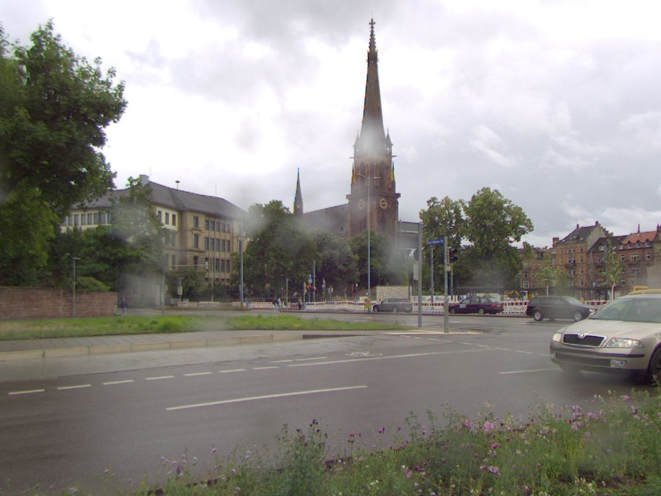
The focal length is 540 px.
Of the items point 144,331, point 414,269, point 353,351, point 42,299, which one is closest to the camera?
point 353,351

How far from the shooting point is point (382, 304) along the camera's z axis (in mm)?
50763

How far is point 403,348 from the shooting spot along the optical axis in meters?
12.7

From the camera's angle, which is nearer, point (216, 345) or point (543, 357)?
point (543, 357)

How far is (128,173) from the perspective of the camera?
64142 millimetres

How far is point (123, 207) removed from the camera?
58.5 metres

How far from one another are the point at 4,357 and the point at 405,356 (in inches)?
359

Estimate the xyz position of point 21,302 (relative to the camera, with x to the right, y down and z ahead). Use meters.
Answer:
(-22.40, 3.84, 38.69)

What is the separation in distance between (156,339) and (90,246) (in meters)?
46.4

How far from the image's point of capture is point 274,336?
1584cm

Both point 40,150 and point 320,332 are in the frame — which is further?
point 40,150

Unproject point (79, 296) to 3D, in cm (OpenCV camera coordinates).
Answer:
(-2111, 393, 4495)

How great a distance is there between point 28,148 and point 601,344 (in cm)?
1736

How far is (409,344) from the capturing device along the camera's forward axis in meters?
13.6

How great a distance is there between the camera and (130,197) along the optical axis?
64.5 meters

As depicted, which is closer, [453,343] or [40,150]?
[453,343]

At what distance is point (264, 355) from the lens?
11824 millimetres

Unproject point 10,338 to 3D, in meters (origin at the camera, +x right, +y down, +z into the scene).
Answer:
(-8.51, 2.32, 14.17)

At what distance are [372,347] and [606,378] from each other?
547 cm

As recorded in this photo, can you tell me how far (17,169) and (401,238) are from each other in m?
17.3

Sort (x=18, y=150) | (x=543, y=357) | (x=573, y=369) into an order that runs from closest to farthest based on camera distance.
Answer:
(x=573, y=369) < (x=543, y=357) < (x=18, y=150)

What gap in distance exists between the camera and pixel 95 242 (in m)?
57.5

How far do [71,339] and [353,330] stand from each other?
824 centimetres
